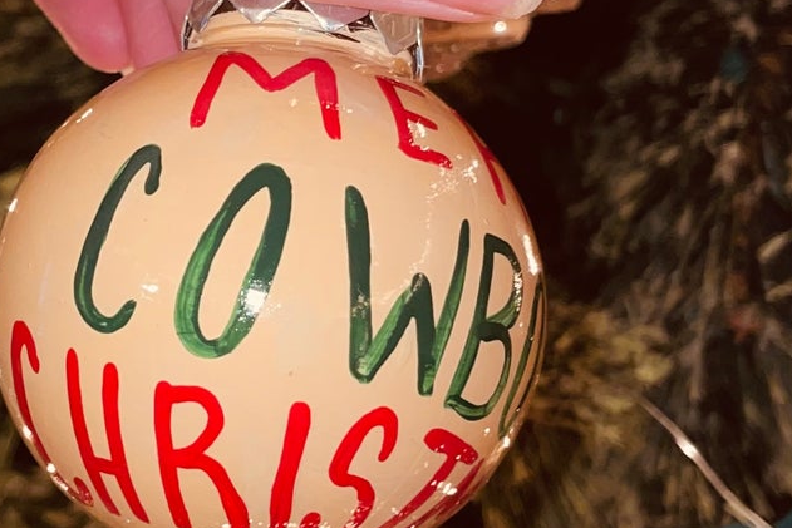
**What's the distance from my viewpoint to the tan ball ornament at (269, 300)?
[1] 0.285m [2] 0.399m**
1

